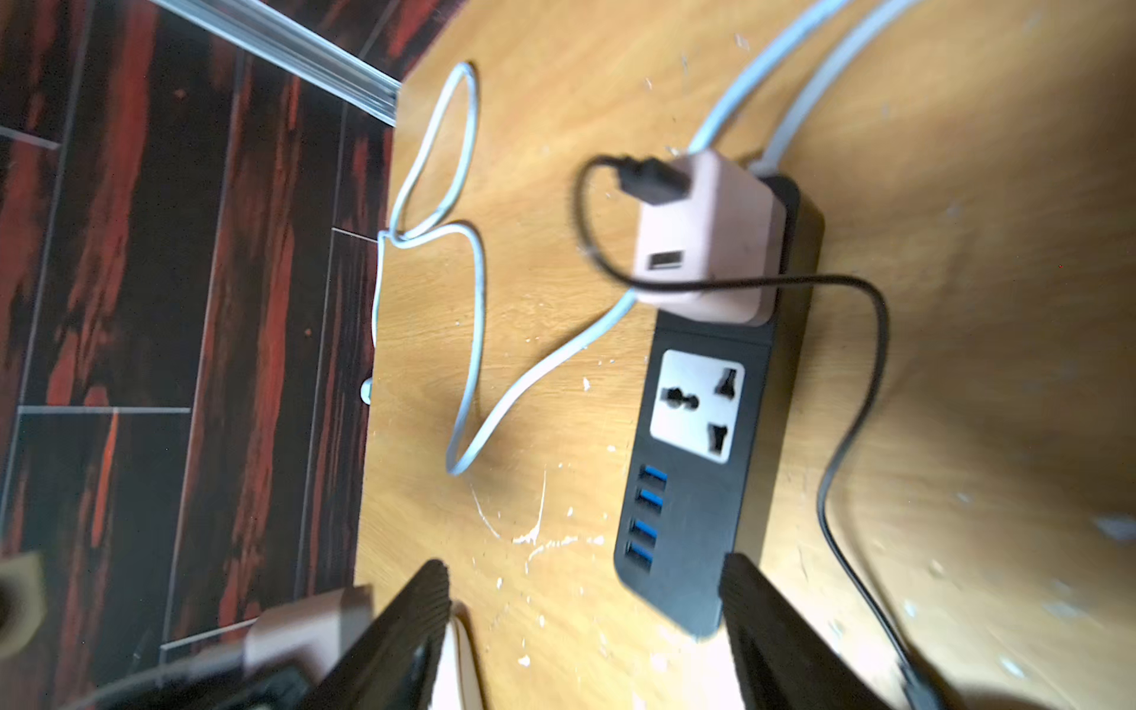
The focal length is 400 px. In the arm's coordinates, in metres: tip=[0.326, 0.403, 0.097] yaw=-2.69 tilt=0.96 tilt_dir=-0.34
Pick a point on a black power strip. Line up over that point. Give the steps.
Black power strip: pixel (694, 522)
Where the gripper would land: (723, 530)
Offset right in the image ≈ -0.011 m
Offset up in the image ≈ 0.000 m
Image right, in the arm's axes = (cos(yaw), sin(yaw)) = (cos(-2.69), sin(-2.69)) = (-0.900, -0.436)
Image up, in the arm's axes = (-sin(yaw), cos(yaw)) = (0.436, -0.900)
Move = offset right * image right + offset up * image up = -0.011 * (-0.900, -0.436) + 0.000 * (0.436, -0.900) = (0.010, 0.005) m
Target = tip + move = (0.326, 0.403) + (0.010, 0.005) = (0.336, 0.408) m
Distance to move = sqrt(0.010^2 + 0.005^2) = 0.011 m
Lined up before the move (within 0.02 m)? 0.011 < 0.02, so yes
